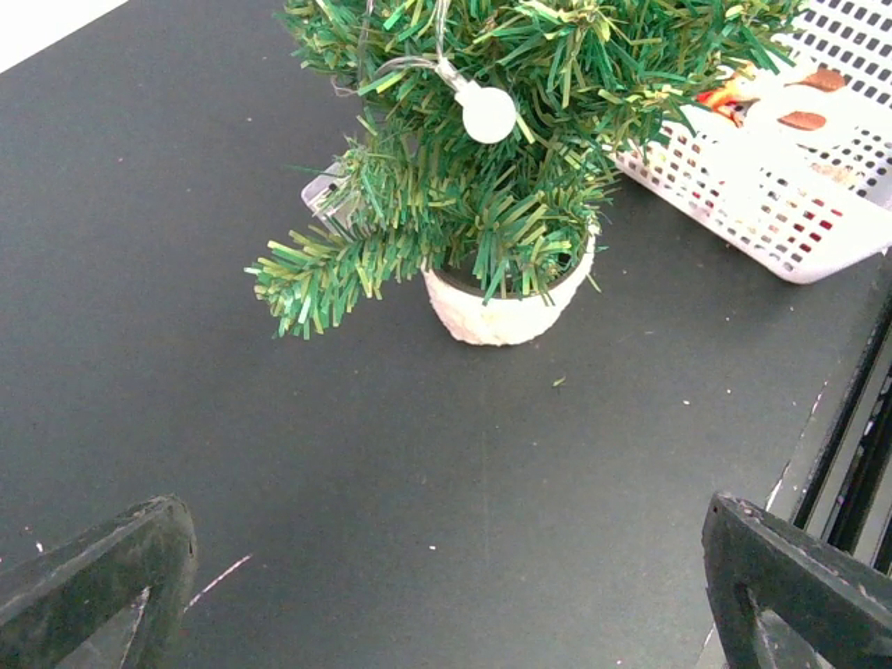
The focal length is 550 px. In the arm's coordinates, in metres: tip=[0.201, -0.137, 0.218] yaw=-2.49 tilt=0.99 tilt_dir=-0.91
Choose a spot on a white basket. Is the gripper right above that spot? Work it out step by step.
White basket: pixel (806, 226)
Where the gripper would land: (457, 617)
Error right in the image ≈ 0.199 m
Error up in the image ≈ 0.195 m
Image right, in the arm's axes = (cos(yaw), sin(yaw)) = (cos(-2.49), sin(-2.49)) = (-0.795, -0.606)
Image up, in the arm's axes = (-sin(yaw), cos(yaw)) = (0.606, -0.795)
Move = error right × image right + error up × image up = 0.199 × (-0.795, -0.606) + 0.195 × (0.606, -0.795) = (-0.040, -0.276) m
New position = tip + move = (0.201, -0.137) + (-0.040, -0.276) = (0.161, -0.413) m
Length of the move = √((-0.040)² + (-0.276)²) = 0.279 m
Lined up (within 0.02 m)? 0.279 ≥ 0.02, so no
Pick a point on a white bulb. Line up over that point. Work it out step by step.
White bulb: pixel (491, 112)
Where the gripper would land: (457, 617)
Error right in the image ≈ 0.011 m
Error up in the image ≈ 0.118 m
Image right, in the arm's axes = (cos(yaw), sin(yaw)) = (cos(-2.49), sin(-2.49)) = (-0.795, -0.606)
Image up, in the arm's axes = (-sin(yaw), cos(yaw)) = (0.606, -0.795)
Move = error right × image right + error up × image up = 0.011 × (-0.795, -0.606) + 0.118 × (0.606, -0.795) = (0.063, -0.100) m
New position = tip + move = (0.201, -0.137) + (0.063, -0.100) = (0.264, -0.237) m
Length of the move = √(0.063² + (-0.100)²) = 0.118 m
Lined up before moving (within 0.02 m)? 0.118 ≥ 0.02, so no
